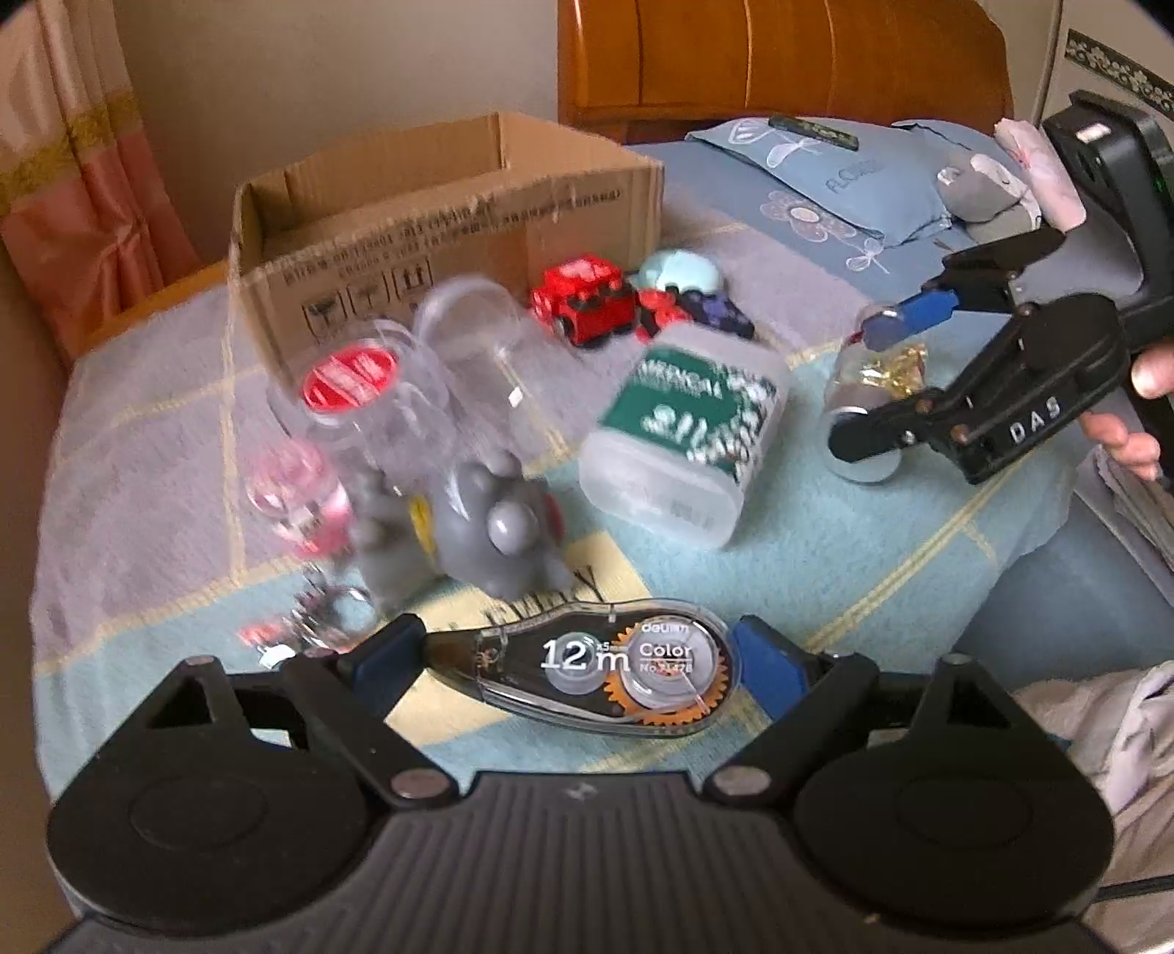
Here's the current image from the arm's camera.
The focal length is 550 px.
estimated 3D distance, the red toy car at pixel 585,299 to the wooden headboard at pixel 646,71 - 78.2 cm
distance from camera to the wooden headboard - 72.9 cm
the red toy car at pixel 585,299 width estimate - 5.4 cm
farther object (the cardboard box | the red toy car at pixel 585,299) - the red toy car
